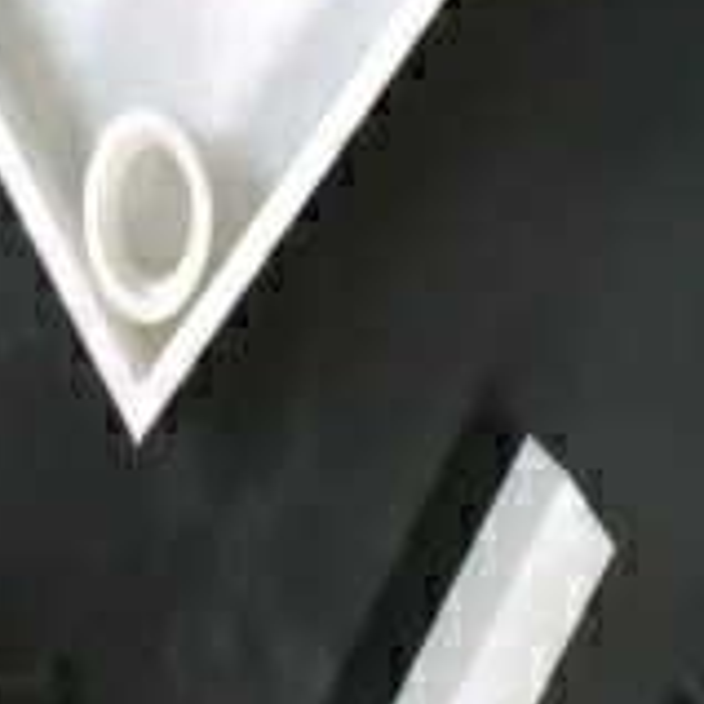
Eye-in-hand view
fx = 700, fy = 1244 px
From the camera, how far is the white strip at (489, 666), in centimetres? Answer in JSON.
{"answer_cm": 21.0}
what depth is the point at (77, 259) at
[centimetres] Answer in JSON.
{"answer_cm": 18.7}
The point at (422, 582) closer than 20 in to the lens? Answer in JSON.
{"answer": true}
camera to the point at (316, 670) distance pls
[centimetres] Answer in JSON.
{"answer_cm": 23.2}
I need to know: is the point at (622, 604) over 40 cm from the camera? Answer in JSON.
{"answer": false}
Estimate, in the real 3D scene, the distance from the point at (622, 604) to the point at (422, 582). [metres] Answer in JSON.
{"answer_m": 0.071}
